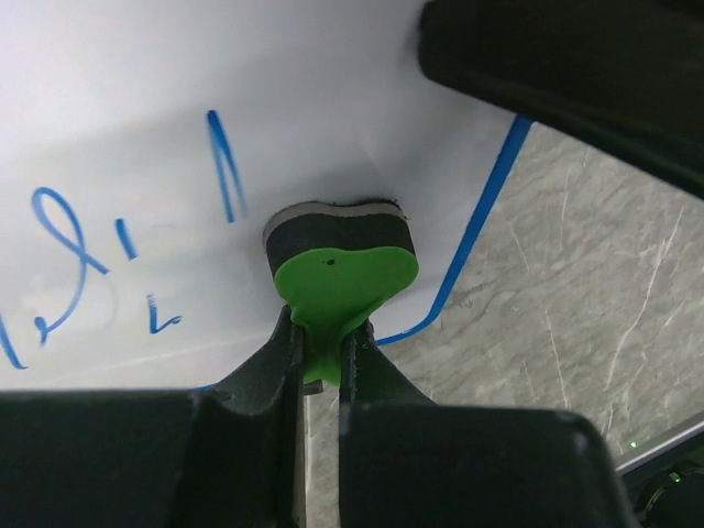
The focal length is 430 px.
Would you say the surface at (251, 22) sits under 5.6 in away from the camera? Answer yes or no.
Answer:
Yes
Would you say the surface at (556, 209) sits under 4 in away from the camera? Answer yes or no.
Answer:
No
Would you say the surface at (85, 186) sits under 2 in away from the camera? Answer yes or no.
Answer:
No
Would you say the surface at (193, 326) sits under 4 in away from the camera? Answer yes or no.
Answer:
No
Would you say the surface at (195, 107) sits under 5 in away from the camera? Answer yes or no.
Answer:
Yes
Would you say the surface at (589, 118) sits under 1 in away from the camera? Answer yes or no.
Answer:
No
